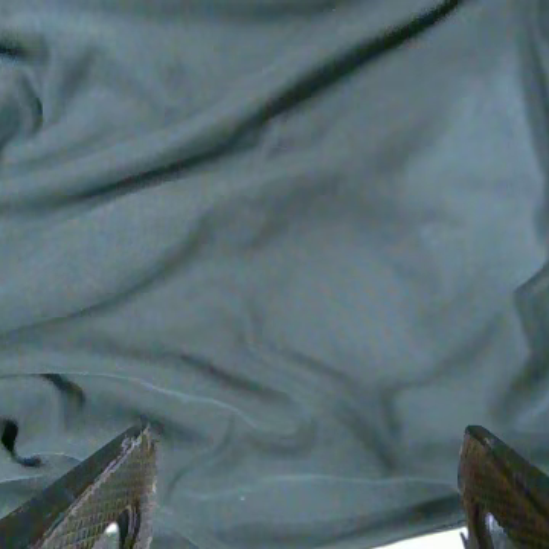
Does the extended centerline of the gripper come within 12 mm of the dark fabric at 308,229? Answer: Nope.
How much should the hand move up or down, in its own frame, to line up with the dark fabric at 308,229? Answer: Down by 28 mm.
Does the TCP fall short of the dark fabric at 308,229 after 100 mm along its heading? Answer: Yep.
